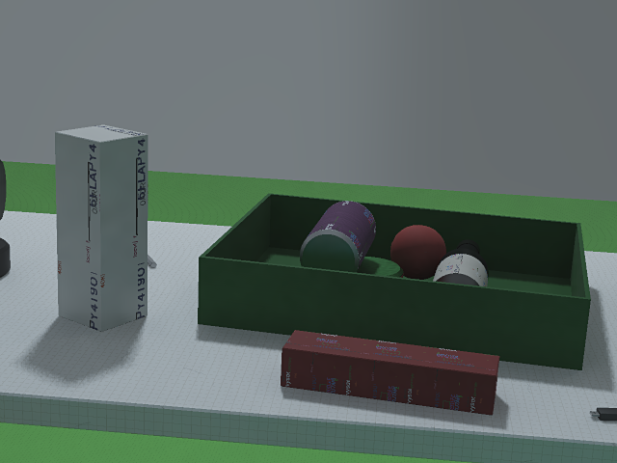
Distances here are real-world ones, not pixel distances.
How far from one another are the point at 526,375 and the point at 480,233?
336mm

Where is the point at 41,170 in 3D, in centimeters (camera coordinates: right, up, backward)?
(-147.4, 33.9, -589.7)

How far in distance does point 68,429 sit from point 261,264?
197.7 centimetres

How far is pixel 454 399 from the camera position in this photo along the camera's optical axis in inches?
37.65

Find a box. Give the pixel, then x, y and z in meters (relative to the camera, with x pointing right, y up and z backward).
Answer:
(390, 371), at (0.074, -0.127, -0.963)

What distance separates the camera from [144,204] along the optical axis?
43.88 inches

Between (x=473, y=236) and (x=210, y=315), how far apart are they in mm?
393

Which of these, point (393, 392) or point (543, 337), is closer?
point (393, 392)

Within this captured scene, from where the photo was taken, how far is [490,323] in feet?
3.51

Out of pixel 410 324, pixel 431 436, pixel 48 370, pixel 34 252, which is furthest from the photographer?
pixel 34 252

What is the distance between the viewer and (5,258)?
125.2 cm

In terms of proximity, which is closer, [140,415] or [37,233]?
[140,415]

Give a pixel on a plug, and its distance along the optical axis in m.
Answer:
(604,414), 0.950 m

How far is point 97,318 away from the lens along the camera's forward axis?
1102 mm

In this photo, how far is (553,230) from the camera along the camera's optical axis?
1330 mm

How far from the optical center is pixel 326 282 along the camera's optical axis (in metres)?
1.09

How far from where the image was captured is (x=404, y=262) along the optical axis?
1.25 meters

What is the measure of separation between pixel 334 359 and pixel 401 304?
0.14 m

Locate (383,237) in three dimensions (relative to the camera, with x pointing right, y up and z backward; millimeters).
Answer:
(97, -8, -1378)
